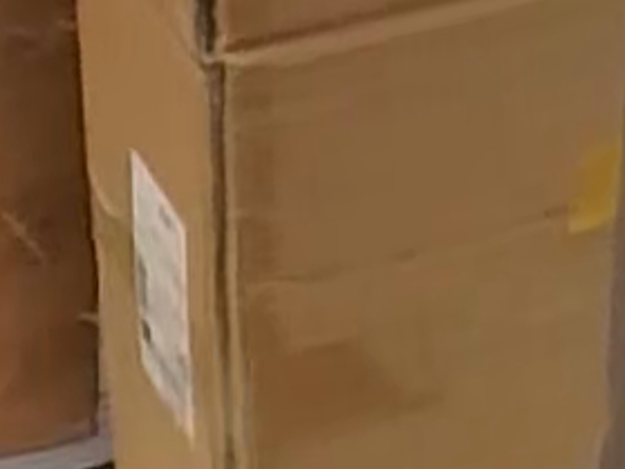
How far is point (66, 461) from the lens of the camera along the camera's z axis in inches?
41.11

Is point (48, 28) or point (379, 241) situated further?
point (48, 28)

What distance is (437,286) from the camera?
70.8cm

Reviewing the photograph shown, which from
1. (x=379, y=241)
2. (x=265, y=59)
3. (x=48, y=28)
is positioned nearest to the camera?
(x=265, y=59)

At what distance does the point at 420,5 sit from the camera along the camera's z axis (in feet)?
2.04

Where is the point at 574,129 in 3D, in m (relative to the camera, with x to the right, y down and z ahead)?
(0.110, -0.045, 0.685)

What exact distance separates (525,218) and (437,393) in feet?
0.30

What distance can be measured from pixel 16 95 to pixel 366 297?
28.3 centimetres

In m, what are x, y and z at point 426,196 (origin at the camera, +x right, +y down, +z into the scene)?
(0.048, -0.016, 0.677)

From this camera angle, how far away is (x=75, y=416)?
99.6 centimetres

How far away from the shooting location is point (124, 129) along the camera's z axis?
898 millimetres

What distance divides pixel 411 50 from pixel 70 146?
0.33 m

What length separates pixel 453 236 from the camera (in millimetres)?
696

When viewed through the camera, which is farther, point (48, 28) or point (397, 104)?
point (48, 28)

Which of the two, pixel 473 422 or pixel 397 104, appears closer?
pixel 397 104

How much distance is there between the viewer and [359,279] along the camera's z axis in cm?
69.3

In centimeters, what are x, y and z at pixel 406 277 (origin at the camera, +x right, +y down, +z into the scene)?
(4.0, 1.8, 70.1)

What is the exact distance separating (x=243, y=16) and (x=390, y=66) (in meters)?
0.07

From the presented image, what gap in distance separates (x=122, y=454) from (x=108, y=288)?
0.16m

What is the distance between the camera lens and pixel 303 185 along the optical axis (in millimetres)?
656

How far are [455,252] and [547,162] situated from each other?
0.06 meters

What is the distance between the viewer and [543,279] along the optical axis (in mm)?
721

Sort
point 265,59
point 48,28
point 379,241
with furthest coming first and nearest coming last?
1. point 48,28
2. point 379,241
3. point 265,59
